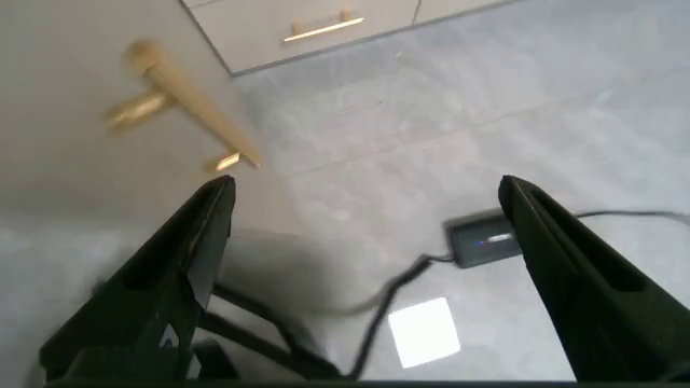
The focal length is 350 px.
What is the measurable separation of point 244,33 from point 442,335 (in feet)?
2.342

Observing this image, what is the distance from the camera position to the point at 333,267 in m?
0.774

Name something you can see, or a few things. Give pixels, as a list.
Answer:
- cable (486, 239)

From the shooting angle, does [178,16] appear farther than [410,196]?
No

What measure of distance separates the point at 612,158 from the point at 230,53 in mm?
842

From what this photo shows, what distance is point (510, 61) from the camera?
0.827m

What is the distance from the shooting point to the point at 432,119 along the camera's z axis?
818 millimetres

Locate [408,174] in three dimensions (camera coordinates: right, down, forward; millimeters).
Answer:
(145, -42, 800)

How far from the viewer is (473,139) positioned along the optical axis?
2.653 ft

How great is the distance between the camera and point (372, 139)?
81.3 cm

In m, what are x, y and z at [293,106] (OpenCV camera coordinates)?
(-0.117, -0.204, 0.829)

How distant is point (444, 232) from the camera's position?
77.8 centimetres

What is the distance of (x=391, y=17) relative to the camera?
2.291ft

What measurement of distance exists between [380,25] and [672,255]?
79.8cm

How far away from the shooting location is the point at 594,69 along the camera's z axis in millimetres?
815

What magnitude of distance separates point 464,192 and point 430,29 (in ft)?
1.292

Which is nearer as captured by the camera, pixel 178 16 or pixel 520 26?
pixel 178 16
